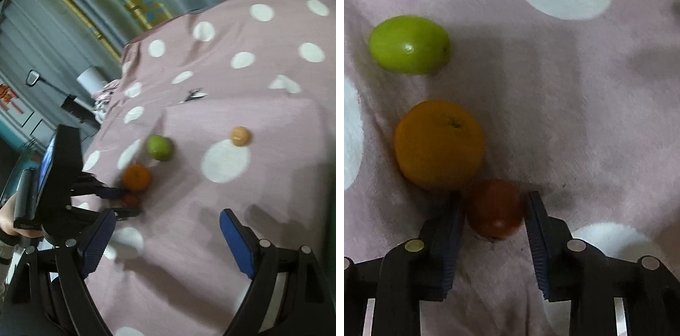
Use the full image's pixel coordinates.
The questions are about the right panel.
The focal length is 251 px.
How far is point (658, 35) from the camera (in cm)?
12.6
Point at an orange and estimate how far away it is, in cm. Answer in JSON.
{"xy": [439, 144], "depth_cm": 9.8}
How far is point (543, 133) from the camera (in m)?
0.129
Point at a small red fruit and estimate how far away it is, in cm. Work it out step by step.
Location: (494, 209)
Endpoints: (488, 178), (501, 240)
Size in the image = √((501 - 488)² + (240 - 178)²) = 63 px
Actual size ≈ 2.8 cm
Depth = focal length × actual size / size in the image = 251 × 2.8 / 63 = 11.2 cm
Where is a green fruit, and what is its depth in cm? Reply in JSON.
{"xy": [409, 50], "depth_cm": 12.1}
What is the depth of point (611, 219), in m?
0.114
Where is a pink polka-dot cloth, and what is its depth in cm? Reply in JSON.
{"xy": [596, 108], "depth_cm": 12.7}
